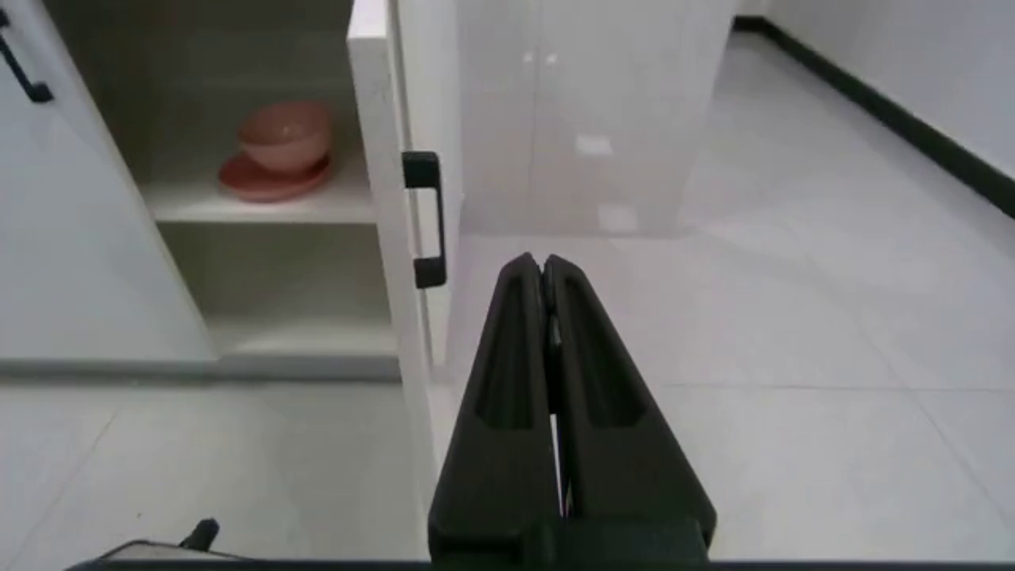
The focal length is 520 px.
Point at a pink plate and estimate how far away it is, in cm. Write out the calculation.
Position in the image: (259, 184)
Edge pixels: (219, 177), (324, 181)
Size in the image = √((324 − 219)² + (181 − 177)²) = 105 px
True size ≈ 16.6 cm
Distance = focal length × true size / size in the image = 520 × 16.6 / 105 = 82.2 cm
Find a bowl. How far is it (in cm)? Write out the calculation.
Position in the image: (279, 156)
Edge pixels: (240, 137), (330, 137)
Size in the image = 330 − 240 = 90 px
True size ≈ 14.6 cm
Distance = focal length × true size / size in the image = 520 × 14.6 / 90 = 84.4 cm
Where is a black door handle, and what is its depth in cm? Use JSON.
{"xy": [37, 89], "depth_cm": 61.4}
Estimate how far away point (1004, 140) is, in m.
1.489
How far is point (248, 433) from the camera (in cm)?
95.6
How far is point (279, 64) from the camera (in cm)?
111.0
